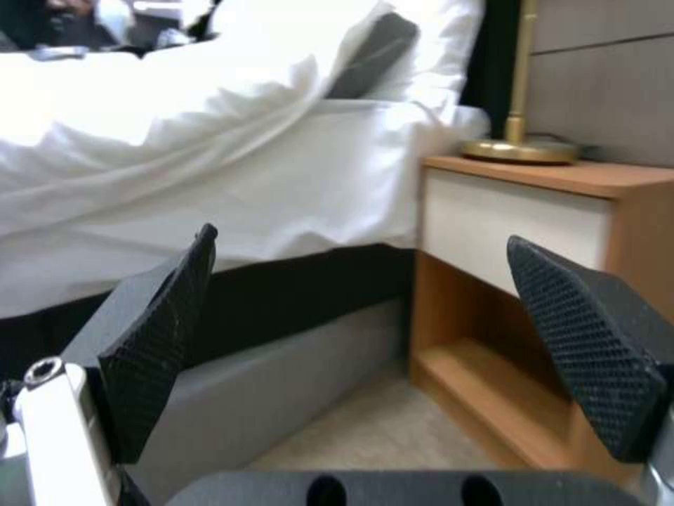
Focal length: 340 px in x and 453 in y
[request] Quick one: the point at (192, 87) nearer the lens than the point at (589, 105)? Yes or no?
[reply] yes
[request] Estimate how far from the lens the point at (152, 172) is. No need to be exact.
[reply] 419mm
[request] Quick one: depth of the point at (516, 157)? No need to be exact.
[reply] 601mm
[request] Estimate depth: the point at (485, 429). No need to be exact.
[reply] 657mm
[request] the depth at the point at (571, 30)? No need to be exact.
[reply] 710mm
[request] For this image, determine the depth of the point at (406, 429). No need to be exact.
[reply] 724mm
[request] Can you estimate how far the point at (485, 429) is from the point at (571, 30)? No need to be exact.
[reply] 645mm
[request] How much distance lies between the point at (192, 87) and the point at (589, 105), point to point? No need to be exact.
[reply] 764mm
